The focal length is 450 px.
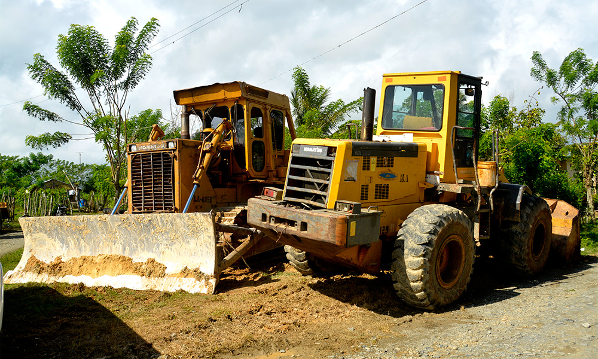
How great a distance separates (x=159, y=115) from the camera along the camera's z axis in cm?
1644

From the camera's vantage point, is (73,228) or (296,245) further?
(73,228)

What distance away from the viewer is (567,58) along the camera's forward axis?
16391 mm

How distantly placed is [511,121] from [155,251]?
13686 mm

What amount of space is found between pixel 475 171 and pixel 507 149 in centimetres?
606

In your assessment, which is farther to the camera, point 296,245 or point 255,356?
point 296,245

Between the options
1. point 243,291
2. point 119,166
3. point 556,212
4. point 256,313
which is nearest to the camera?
point 256,313

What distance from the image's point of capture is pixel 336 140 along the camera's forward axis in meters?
5.69

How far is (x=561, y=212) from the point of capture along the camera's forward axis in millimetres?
8773

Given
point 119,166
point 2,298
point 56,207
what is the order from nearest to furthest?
point 2,298
point 119,166
point 56,207

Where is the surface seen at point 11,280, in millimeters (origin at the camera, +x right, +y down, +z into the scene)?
(-4780, 1683, 7434)

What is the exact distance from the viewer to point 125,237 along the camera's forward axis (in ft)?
23.5

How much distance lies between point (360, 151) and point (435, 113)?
65.1 inches

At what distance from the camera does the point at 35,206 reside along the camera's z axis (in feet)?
60.8

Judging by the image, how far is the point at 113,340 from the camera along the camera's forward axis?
459 cm

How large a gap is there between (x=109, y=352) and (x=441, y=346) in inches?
128

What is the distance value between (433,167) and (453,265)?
146 centimetres

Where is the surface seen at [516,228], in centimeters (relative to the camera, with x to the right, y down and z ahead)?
(354, 80, 729)

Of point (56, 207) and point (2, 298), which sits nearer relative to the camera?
point (2, 298)

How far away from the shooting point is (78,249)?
7.51 meters

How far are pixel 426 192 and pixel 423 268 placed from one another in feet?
5.69

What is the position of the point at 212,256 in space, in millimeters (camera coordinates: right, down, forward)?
(-1253, 1123, 6492)

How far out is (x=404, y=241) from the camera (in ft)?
18.2
